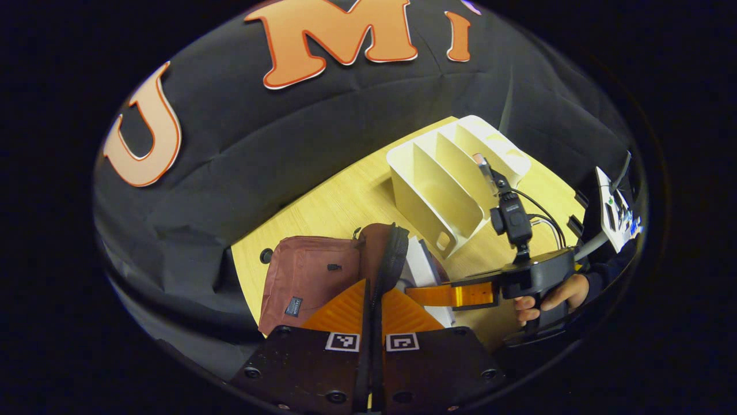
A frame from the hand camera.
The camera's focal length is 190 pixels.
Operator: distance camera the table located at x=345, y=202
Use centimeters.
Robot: The table located at x=345, y=202 is at a depth of 54.8 centimeters.
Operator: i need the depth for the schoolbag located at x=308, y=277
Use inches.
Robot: The depth of the schoolbag located at x=308, y=277 is 13.9 inches.
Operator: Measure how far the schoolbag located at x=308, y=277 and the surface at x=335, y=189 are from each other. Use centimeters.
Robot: The real-world distance between the schoolbag located at x=308, y=277 and the surface at x=335, y=189 is approximately 33.0 centimeters.
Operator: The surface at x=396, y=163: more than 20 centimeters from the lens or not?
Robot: Yes
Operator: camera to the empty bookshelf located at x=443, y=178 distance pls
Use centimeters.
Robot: The camera is separated from the empty bookshelf located at x=443, y=178 by 35.3 centimeters.
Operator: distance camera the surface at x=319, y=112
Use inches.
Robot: Along the camera's viewing axis, the surface at x=319, y=112 is 13.7 inches out.
